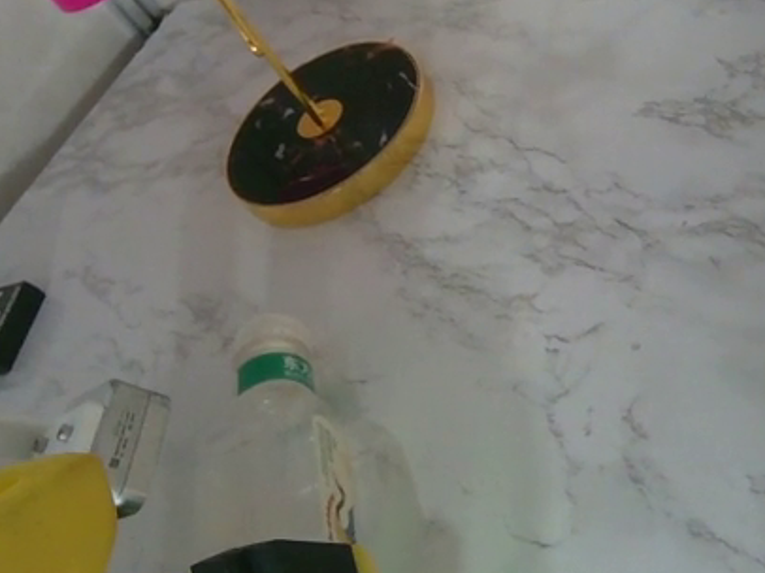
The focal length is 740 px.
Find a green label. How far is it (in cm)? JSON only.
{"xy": [270, 366], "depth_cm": 35.7}
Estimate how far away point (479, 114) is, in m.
0.475
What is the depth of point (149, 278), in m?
0.510
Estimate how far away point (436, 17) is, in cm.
56.7
